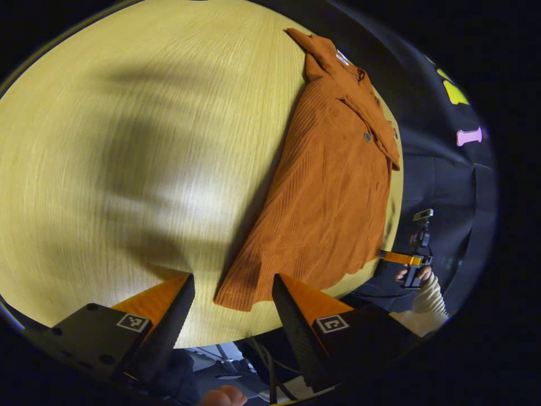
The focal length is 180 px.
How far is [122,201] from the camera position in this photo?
102mm

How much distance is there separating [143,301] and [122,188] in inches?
3.69

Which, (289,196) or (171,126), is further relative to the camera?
(289,196)

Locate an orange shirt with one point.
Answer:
(328,192)

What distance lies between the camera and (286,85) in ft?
0.61

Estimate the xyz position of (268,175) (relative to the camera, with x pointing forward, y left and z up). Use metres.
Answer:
(0.179, 0.001, 0.031)

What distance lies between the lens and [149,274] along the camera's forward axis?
11.7cm

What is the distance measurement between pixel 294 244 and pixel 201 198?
4.59 inches

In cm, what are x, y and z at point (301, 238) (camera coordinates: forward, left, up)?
(20.2, -3.6, -4.5)

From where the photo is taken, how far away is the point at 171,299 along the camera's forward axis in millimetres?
84

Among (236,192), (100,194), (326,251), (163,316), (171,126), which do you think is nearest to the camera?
(163,316)

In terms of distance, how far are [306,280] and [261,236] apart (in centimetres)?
12.4

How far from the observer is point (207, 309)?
0.15m

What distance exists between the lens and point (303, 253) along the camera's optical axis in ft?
0.69

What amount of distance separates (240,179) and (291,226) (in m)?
0.08

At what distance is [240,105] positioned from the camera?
0.15m

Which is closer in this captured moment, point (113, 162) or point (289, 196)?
point (113, 162)

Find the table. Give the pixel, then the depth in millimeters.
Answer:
(92, 169), 82 millimeters

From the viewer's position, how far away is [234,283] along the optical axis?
0.511 ft
